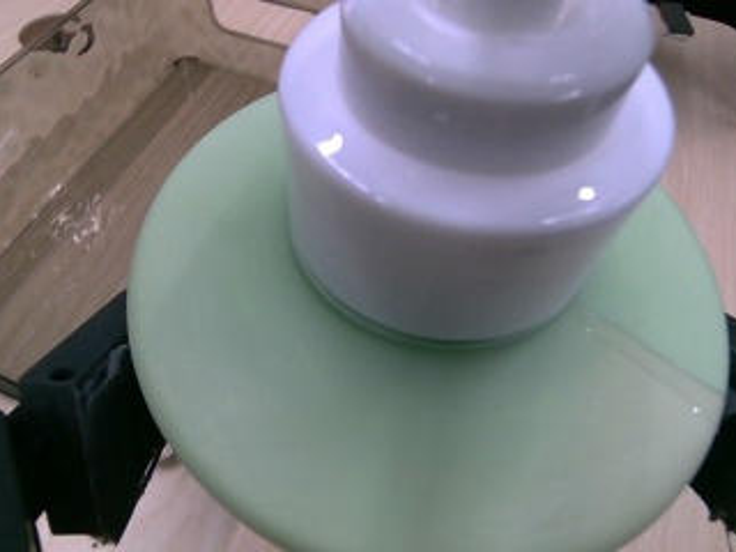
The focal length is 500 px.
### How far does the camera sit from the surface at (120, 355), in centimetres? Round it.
I'd estimate 7 cm.

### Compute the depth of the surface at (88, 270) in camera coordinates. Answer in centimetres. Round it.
I'd estimate 27 cm.

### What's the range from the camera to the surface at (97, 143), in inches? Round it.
Looks like 12 in.

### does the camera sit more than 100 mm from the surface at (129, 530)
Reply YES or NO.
YES

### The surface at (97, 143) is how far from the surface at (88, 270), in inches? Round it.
I'd say 4 in.

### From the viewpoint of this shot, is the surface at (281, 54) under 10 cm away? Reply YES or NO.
NO

